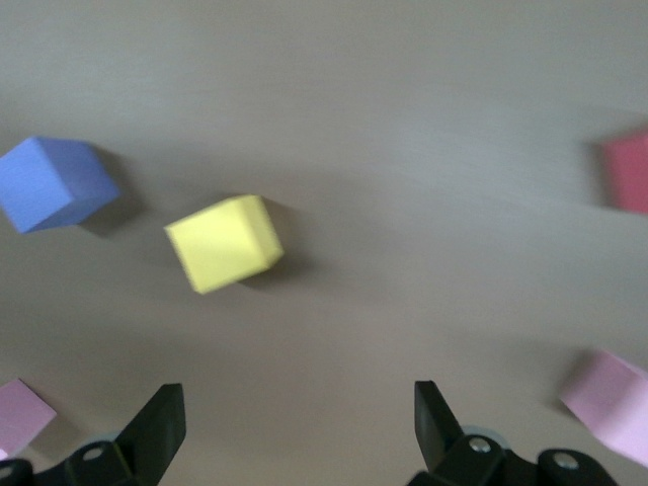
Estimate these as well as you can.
Please give the three-axis offset from the jaws to the yellow block at column 222, row 242. [cm] 7.1cm to the left, 4.4cm up and 15.7cm forward
Please give the three-axis offset from the jaws to the lighter pink cube at column 608, row 399. [cm] 24.9cm to the right, 8.9cm down and 15.1cm forward
Please give the three-axis offset from the jaws to the mauve-pink block at column 21, row 415. [cm] 30.1cm to the left, 14.3cm down and 22.4cm forward
Please give the three-axis offset from the jaws to the purple block at column 56, row 181. [cm] 20.8cm to the left, 9.3cm up and 16.7cm forward
Please give the three-axis offset from the jaws to the red cube at column 628, row 171. [cm] 24.8cm to the right, 10.0cm up and 14.9cm forward
